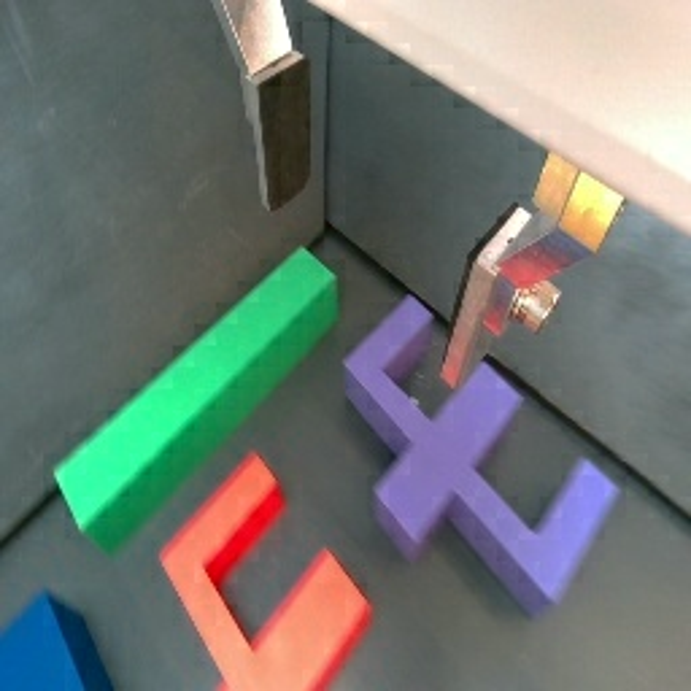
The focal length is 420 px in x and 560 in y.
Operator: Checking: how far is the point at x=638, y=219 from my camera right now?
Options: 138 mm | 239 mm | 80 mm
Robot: 239 mm
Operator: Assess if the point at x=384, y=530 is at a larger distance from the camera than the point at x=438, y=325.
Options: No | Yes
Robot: No
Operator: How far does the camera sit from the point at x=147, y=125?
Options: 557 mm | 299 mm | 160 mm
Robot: 299 mm
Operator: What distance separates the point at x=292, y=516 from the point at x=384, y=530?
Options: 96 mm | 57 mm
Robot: 57 mm
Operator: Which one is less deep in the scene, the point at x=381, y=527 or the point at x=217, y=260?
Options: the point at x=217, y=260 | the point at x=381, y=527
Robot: the point at x=381, y=527
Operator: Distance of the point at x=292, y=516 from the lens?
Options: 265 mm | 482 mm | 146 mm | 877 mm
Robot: 265 mm
